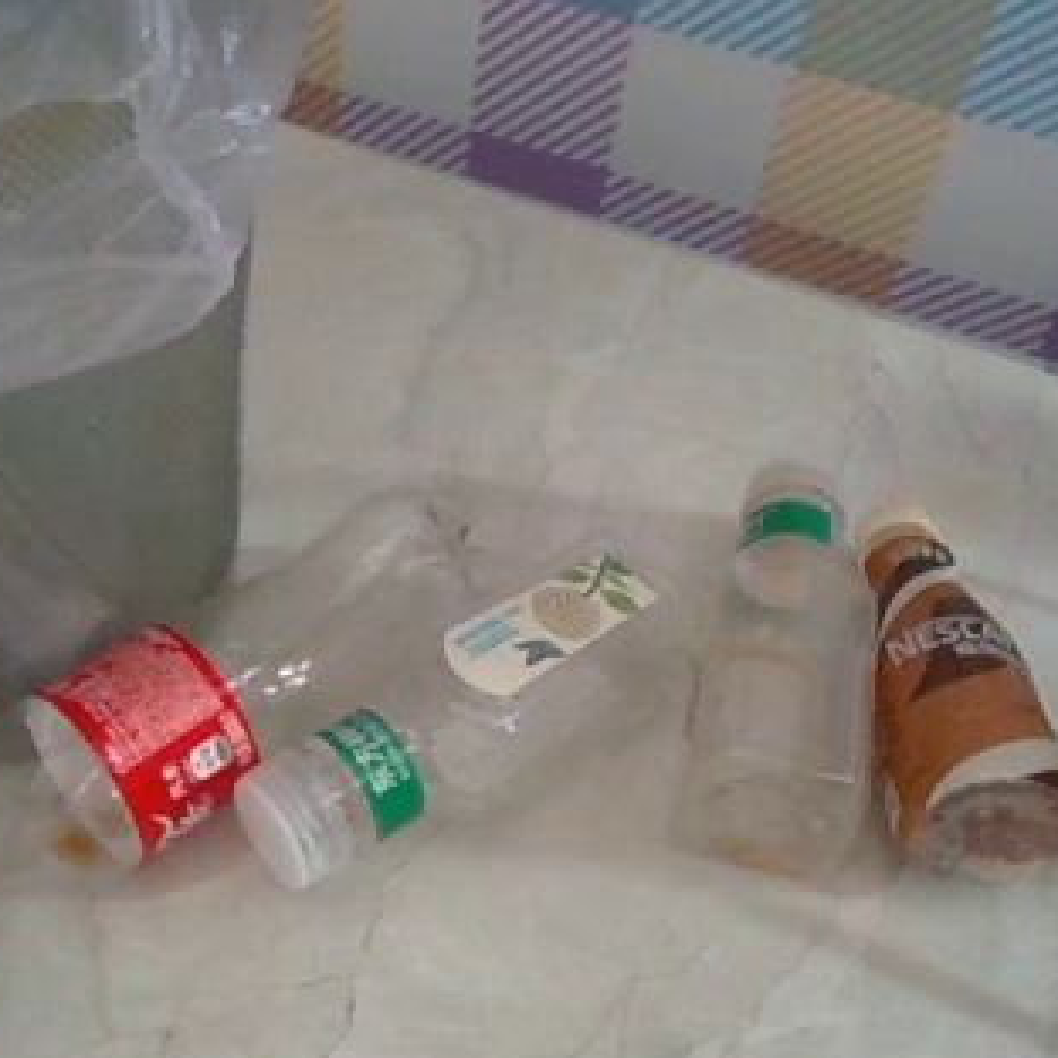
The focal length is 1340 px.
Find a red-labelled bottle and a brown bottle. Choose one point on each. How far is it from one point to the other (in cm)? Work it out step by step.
Red-labelled bottle: pixel (161, 744), depth ≈ 39.3 cm
Brown bottle: pixel (961, 734), depth ≈ 42.1 cm
Offset in the image plane ≈ 24.7 cm
Depth offset = 42.1 - 39.3 = 2.8 cm
Straight-line distance = sqrt(offset in the image plane^2 + depth offset^2) = sqrt(24.7^2 + 2.8^2) = 24.9 cm
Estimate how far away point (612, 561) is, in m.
0.459
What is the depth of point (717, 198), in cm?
76.2
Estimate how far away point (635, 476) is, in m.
0.577
